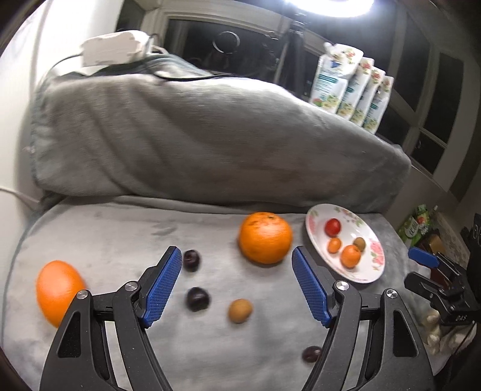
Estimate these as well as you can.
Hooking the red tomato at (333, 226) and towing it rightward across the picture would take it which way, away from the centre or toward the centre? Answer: Away from the centre
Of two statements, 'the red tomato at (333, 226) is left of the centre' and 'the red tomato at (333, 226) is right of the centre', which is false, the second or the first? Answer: The first
